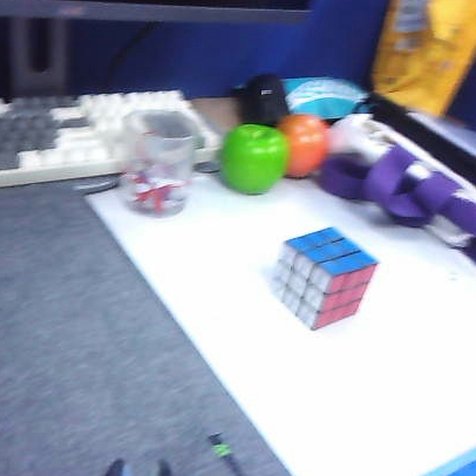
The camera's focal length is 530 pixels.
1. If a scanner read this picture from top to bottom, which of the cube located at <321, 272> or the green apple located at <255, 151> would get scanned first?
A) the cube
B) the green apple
B) the green apple
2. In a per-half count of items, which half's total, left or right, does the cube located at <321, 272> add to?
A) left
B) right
B) right
